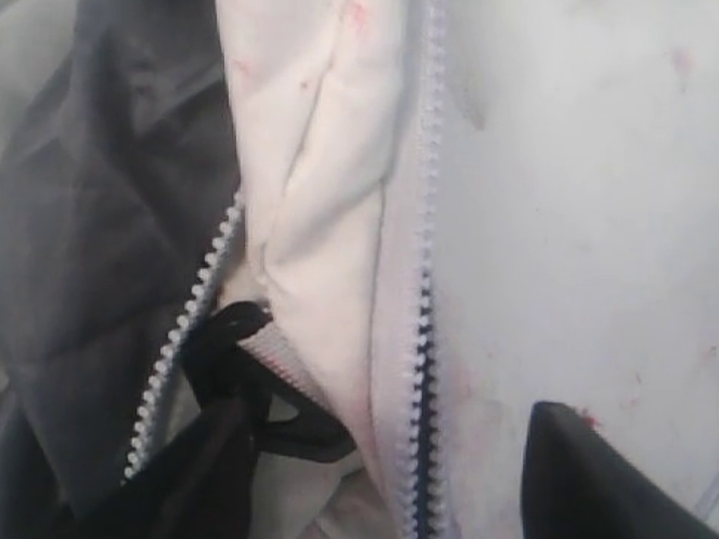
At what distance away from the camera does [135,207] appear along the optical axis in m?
0.127

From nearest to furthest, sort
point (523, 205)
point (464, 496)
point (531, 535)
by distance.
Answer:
point (531, 535) < point (464, 496) < point (523, 205)

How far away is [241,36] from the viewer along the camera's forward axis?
4.63 inches

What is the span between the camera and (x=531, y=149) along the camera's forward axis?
0.696ft

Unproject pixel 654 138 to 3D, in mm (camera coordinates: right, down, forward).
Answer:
(97, -43, 238)

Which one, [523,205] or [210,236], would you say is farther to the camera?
[523,205]

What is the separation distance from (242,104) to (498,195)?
10.4cm

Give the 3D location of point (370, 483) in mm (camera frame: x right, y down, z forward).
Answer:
(3, 52, 181)

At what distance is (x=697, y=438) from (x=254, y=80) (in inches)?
9.73

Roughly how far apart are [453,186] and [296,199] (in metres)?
0.079

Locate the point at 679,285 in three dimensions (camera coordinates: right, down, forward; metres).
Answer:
(0.118, 0.006, 0.267)

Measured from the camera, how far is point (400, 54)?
0.394ft

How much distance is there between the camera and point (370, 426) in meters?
0.131

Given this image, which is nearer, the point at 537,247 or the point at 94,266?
the point at 94,266

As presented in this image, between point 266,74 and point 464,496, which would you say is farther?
point 464,496

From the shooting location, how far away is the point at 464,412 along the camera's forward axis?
153mm

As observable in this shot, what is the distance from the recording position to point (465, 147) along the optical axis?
194 mm

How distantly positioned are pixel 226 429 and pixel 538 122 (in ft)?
0.480

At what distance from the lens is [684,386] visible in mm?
279

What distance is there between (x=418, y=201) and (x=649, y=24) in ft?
0.462

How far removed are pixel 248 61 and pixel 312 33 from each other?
0.011 m

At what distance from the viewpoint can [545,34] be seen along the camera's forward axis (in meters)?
0.208

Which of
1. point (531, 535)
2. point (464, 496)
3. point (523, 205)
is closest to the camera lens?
point (531, 535)
